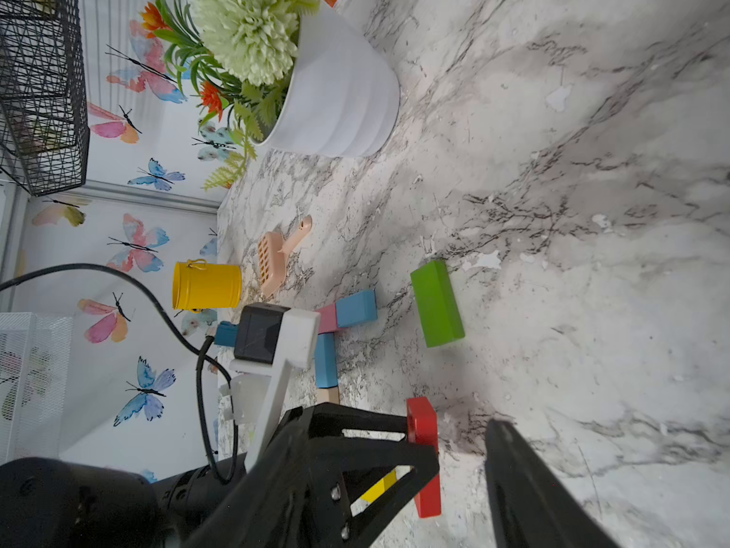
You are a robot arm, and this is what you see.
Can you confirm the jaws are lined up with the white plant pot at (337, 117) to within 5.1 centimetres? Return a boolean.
False
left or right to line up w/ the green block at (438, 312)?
Right.
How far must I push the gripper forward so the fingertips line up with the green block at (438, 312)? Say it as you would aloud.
Fourteen centimetres.
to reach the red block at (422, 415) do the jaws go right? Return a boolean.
True
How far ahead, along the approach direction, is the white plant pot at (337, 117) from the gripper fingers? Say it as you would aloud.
Twenty-three centimetres.
